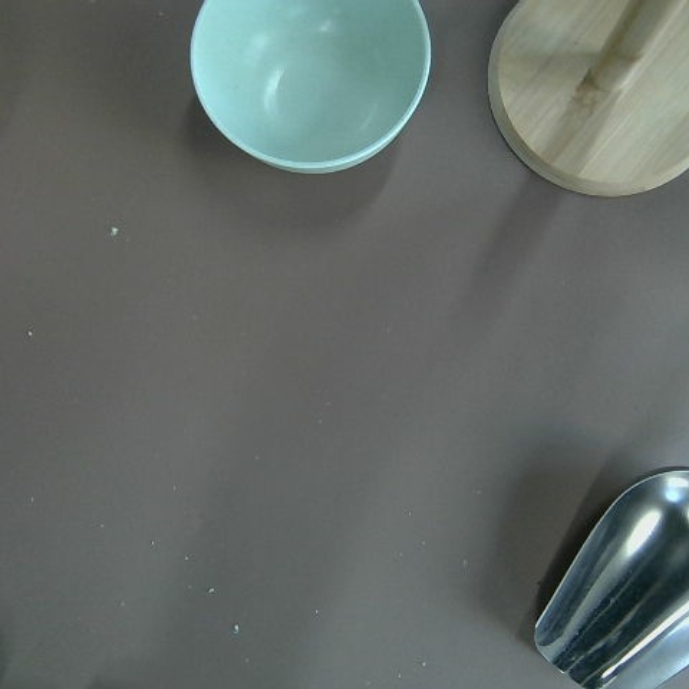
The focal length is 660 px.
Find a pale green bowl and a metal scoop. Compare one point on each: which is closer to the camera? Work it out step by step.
Pale green bowl: pixel (310, 85), depth ≈ 42.1 cm
Metal scoop: pixel (676, 566), depth ≈ 38.1 cm
Compare the depths: 38.1 < 42.1
Closer: metal scoop
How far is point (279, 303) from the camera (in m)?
0.41
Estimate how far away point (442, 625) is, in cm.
39.6
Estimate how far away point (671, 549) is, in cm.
38.2
